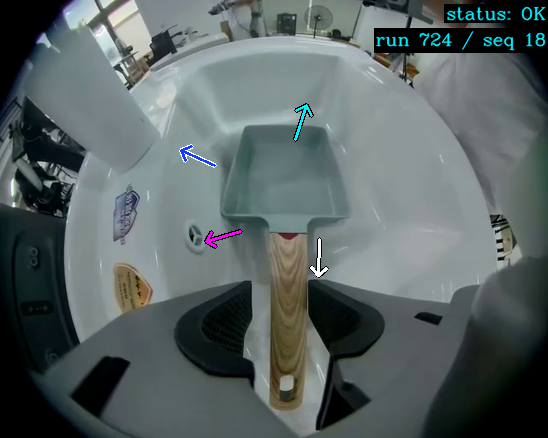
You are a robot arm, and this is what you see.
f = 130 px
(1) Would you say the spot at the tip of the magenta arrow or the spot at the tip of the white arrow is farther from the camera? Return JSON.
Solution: {"answer": "spot at the tip of the white arrow"}
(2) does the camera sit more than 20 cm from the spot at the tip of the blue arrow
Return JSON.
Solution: {"answer": false}
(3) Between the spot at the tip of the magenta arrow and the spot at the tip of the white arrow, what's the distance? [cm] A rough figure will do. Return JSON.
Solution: {"answer_cm": 13}
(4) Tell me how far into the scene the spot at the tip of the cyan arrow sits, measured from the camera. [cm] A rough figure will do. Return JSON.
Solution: {"answer_cm": 23}
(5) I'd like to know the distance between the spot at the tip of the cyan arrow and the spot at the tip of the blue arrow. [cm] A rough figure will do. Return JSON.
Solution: {"answer_cm": 28}
